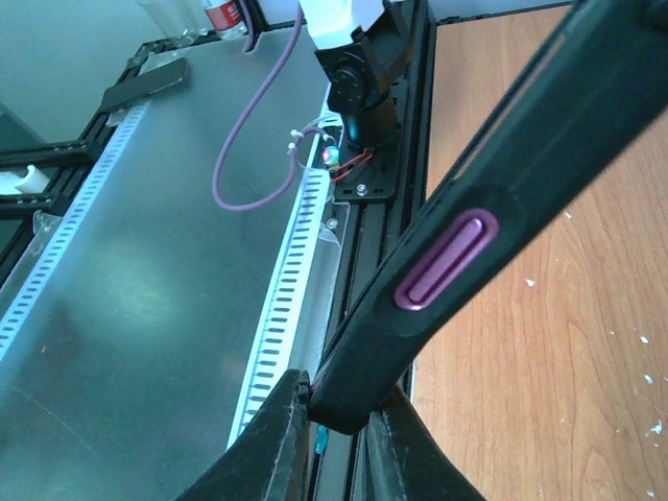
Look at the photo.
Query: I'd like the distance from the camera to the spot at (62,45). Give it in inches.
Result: 38.0 in
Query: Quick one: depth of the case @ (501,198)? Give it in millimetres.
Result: 53 mm
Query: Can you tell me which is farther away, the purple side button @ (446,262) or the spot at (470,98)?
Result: the spot at (470,98)
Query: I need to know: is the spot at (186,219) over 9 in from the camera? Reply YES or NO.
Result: YES
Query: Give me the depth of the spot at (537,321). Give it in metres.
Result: 0.341 m
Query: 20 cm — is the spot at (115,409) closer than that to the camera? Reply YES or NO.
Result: NO
